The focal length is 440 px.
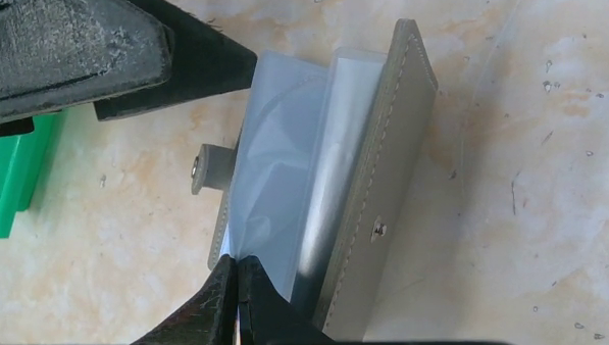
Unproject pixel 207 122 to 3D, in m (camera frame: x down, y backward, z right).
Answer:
(-0.026, -0.233, -0.052)

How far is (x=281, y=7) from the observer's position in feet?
0.72

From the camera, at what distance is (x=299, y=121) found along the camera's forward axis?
0.15 metres

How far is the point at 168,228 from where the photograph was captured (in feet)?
0.78

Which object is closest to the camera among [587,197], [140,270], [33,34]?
[33,34]

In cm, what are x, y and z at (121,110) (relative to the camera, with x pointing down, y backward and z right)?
(-2.7, -18.7, -8.0)

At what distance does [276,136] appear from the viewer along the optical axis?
0.480 ft

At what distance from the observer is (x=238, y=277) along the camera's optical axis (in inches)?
4.82

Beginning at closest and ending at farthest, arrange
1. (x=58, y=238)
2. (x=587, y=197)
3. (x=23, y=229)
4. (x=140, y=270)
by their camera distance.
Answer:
(x=587, y=197) → (x=140, y=270) → (x=58, y=238) → (x=23, y=229)

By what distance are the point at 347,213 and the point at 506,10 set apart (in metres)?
0.11

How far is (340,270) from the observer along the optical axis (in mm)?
120

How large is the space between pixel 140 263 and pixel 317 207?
160mm

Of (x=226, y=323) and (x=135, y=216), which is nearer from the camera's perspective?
(x=226, y=323)

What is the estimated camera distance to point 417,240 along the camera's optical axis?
0.582 ft

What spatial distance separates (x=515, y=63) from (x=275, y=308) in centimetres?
13.0

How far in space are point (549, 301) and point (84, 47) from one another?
16.1cm

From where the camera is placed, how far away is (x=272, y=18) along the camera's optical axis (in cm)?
22.0

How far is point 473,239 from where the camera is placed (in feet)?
0.55

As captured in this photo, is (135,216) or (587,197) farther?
(135,216)

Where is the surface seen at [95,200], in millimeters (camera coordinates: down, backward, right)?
(18, -270, -135)

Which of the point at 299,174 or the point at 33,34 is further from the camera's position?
the point at 299,174

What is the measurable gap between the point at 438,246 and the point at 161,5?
144 mm
